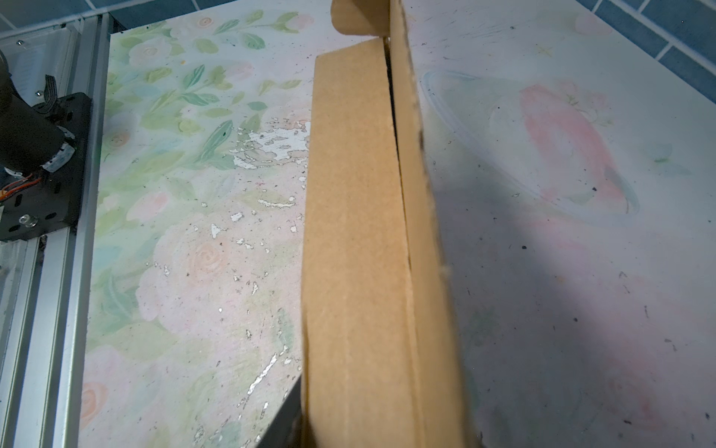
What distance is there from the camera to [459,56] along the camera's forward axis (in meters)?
0.35

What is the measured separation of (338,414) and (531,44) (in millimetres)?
483

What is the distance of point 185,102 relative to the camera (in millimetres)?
338

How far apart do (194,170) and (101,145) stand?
0.14 meters

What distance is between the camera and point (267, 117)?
12.65 inches

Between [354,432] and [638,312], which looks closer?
[354,432]

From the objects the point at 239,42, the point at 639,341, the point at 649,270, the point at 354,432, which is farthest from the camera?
the point at 239,42

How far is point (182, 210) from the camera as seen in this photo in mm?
271

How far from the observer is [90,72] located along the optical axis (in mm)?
373

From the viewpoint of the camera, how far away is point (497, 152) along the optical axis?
285 mm

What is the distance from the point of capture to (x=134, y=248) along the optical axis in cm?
25.5

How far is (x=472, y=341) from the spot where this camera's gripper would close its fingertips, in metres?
0.15

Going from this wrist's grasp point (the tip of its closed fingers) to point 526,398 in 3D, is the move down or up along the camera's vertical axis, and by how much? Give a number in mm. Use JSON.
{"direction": "down", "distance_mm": 66}

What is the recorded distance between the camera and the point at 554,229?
0.25 meters

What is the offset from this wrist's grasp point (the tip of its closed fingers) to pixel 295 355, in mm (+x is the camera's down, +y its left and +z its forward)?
(44, 56, 116)

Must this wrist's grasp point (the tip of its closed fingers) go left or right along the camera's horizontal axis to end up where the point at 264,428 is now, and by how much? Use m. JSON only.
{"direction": "left", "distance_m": 0.075}

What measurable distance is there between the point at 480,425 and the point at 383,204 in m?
0.19

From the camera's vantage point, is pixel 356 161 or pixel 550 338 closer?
pixel 356 161

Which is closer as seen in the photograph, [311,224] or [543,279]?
[311,224]

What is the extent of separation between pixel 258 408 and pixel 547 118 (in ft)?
1.35

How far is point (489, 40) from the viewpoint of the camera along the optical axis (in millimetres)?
365

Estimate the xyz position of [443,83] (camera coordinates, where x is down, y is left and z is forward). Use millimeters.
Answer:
(-187, -105, 334)

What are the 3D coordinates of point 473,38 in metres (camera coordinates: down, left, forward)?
(-0.268, -0.159, 0.369)

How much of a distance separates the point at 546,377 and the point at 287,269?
9.09 inches

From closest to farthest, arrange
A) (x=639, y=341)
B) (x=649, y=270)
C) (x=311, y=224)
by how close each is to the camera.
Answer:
(x=311, y=224) → (x=639, y=341) → (x=649, y=270)

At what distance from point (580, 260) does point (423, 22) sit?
0.38 m

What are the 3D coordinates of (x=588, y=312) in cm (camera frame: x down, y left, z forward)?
(6.2, -19.1, 21.5)
